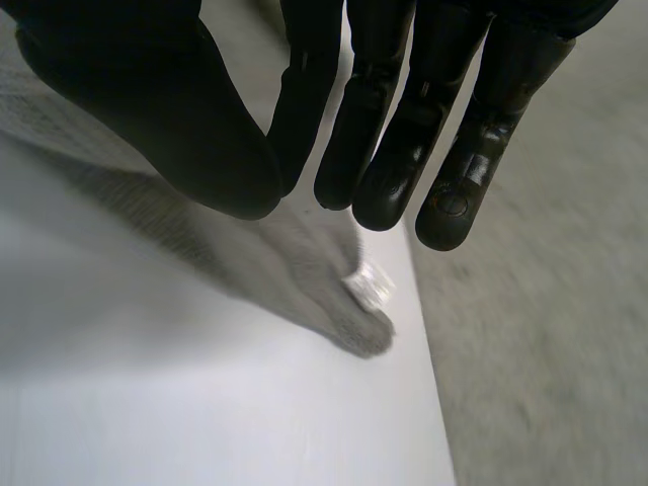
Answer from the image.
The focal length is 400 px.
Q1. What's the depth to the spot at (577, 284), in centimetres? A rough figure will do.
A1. 52 cm

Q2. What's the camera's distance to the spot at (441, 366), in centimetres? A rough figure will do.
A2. 59 cm

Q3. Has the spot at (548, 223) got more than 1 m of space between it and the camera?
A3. No

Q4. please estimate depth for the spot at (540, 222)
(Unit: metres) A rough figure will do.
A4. 0.55 m

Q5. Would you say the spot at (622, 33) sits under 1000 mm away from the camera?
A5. Yes

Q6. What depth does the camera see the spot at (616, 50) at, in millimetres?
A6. 546 mm

